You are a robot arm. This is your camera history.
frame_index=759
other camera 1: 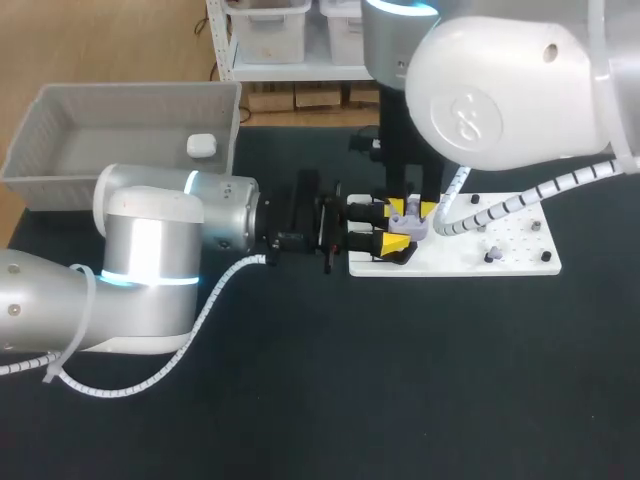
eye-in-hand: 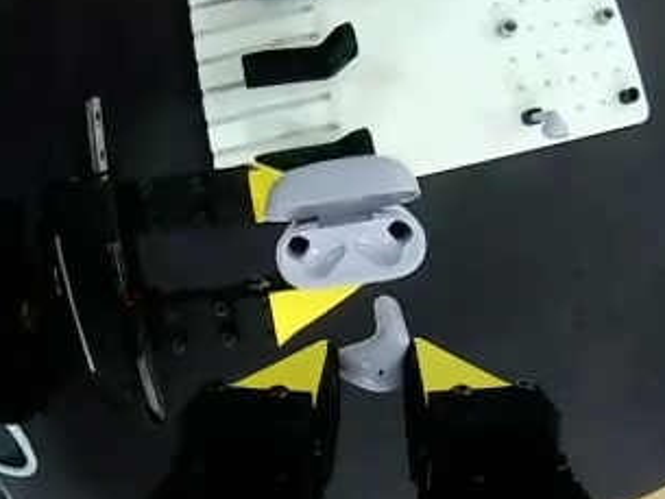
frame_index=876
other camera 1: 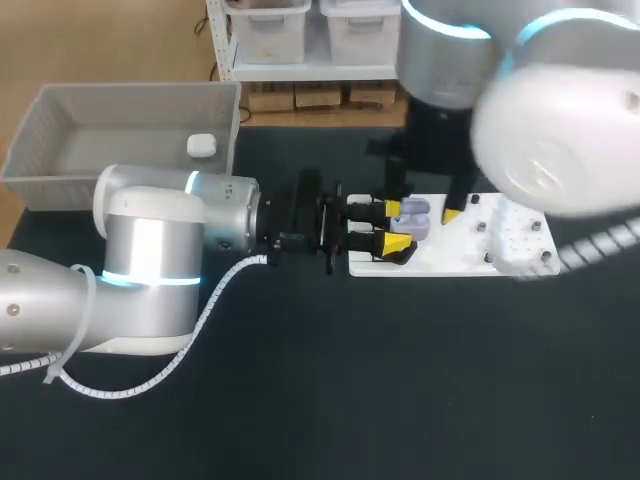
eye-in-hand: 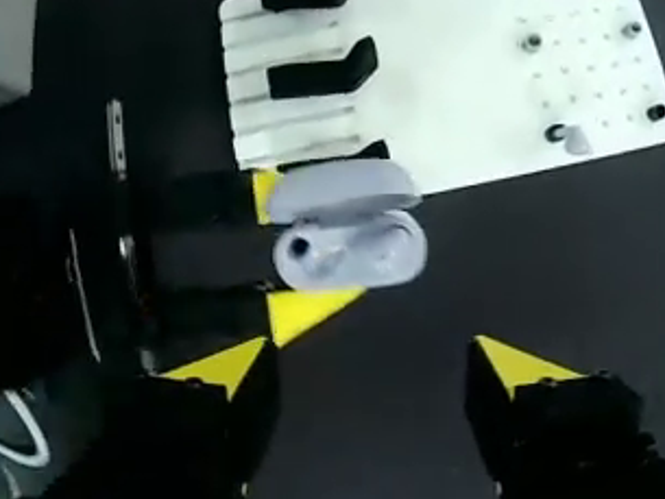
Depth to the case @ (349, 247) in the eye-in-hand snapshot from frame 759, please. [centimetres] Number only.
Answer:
14.8
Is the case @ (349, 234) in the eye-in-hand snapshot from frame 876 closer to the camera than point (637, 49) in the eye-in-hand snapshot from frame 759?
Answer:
Yes
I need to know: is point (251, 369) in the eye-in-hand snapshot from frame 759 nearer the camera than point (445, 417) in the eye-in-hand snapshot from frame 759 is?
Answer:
No
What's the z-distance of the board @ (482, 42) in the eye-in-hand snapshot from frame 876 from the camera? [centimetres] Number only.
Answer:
25.7
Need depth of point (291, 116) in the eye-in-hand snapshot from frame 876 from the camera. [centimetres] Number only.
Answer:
27.7
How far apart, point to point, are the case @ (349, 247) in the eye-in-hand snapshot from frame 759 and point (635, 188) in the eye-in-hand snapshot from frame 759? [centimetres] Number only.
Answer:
24.0
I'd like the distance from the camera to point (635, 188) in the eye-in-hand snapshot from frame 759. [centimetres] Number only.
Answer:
27.0
